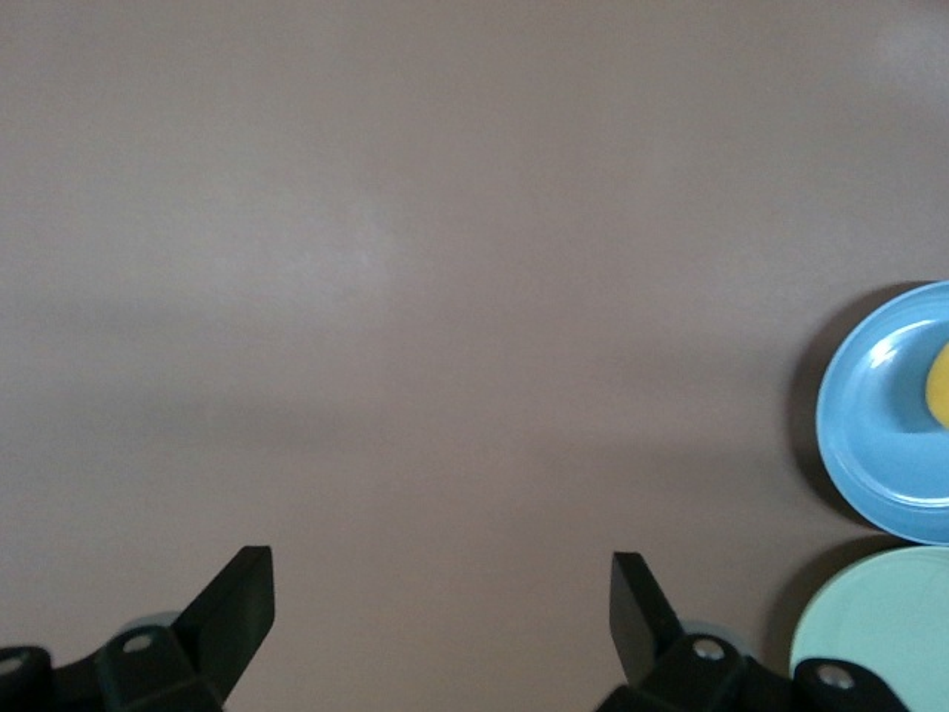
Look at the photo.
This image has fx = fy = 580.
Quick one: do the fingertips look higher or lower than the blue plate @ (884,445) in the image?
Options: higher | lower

lower

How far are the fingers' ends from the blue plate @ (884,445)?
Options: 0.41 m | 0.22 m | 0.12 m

0.41 m

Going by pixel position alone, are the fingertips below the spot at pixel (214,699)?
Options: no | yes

no

